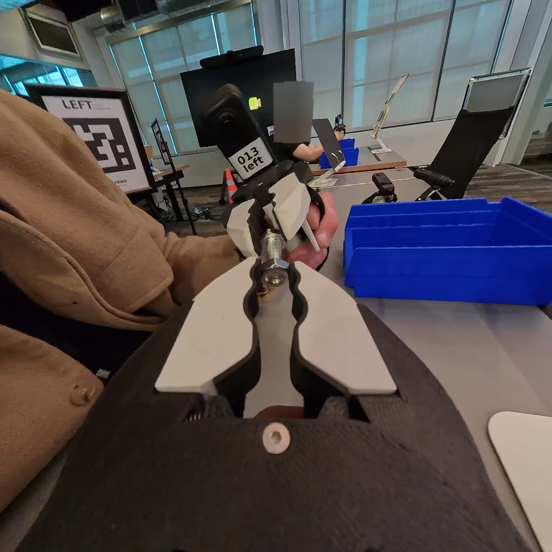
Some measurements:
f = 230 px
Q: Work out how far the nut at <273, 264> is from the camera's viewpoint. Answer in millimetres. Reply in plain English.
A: By my estimate, the nut at <273, 264> is 131 mm from the camera.
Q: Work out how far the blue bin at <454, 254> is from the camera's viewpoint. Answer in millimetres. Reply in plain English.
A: By my estimate, the blue bin at <454, 254> is 310 mm from the camera.
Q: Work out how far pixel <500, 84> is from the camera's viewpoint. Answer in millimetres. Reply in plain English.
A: By my estimate, pixel <500, 84> is 1261 mm from the camera.
